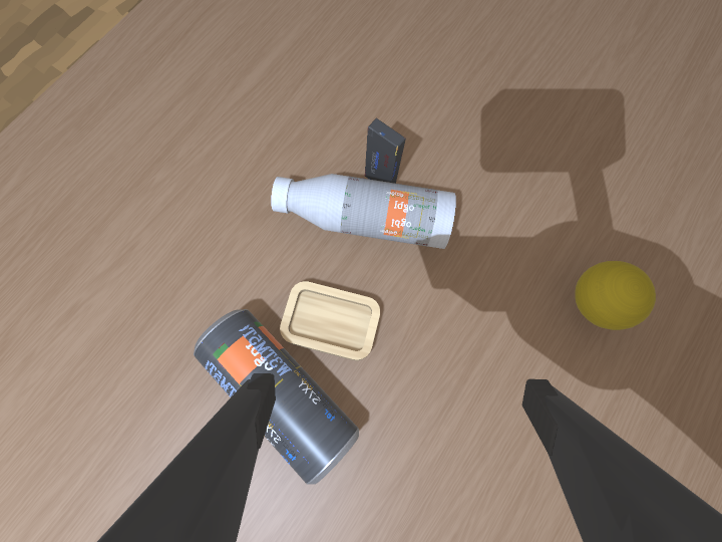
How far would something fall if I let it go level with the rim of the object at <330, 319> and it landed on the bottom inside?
8mm

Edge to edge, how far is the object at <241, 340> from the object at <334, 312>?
7mm

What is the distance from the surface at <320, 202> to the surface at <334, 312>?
93mm

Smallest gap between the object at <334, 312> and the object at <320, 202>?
47mm

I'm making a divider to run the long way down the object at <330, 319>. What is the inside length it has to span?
64mm

